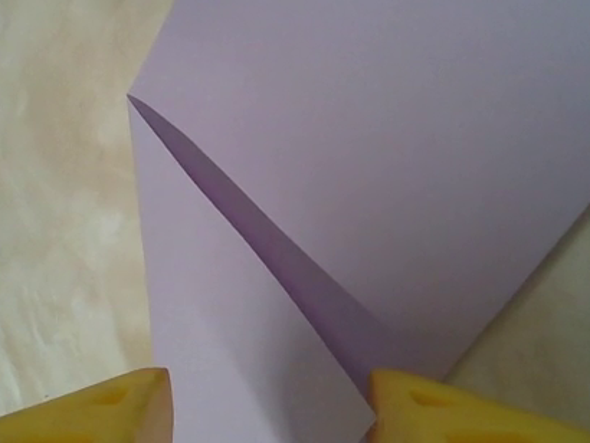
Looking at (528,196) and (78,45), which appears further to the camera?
(78,45)

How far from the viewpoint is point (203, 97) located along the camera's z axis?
5.02 inches

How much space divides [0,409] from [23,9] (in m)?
0.129

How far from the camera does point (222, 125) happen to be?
12.5 centimetres

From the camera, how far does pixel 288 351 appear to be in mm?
111

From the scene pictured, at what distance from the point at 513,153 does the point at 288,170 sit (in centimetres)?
4.3

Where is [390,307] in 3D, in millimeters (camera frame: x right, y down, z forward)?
(17, 15, 105)

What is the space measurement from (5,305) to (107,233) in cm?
5.9

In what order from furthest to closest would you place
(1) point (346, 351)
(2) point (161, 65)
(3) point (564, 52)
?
(2) point (161, 65) > (1) point (346, 351) > (3) point (564, 52)

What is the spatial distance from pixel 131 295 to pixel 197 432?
0.128ft

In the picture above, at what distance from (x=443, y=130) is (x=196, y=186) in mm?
58

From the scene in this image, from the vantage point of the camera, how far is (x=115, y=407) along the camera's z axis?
0.077 meters

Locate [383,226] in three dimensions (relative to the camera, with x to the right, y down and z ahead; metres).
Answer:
(0.016, 0.001, 0.104)

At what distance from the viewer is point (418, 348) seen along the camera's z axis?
0.102 m

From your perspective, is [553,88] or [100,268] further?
[100,268]

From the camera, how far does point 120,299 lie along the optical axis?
147 millimetres

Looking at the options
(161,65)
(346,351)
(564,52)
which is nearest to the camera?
(564,52)

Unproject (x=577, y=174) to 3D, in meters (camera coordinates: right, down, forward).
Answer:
(0.042, -0.007, 0.086)

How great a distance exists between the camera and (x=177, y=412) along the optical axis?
130mm

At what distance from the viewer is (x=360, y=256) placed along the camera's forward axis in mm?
107

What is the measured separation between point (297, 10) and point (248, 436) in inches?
3.42

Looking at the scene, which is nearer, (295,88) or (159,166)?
(295,88)

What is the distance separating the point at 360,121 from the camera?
0.347ft
